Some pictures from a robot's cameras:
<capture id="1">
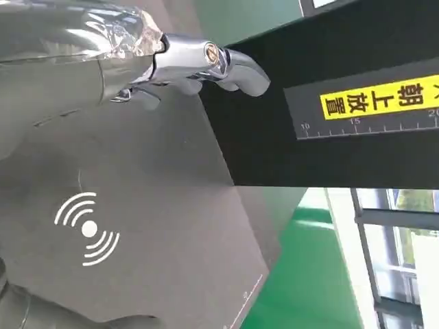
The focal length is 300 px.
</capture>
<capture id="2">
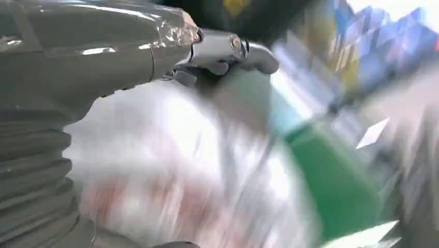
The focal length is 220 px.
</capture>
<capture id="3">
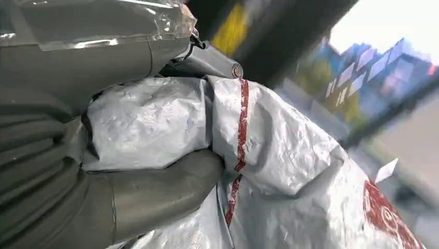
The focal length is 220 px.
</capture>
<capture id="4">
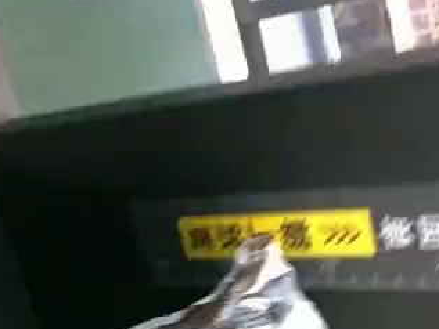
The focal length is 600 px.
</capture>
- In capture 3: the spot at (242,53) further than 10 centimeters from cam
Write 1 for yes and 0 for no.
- 1
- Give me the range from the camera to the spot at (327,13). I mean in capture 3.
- 20.0 centimeters or so.
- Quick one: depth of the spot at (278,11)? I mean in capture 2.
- Roughly 23.5 centimeters from the viewpoint.
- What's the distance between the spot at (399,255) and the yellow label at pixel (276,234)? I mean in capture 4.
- The distance is about 4.7 centimeters.
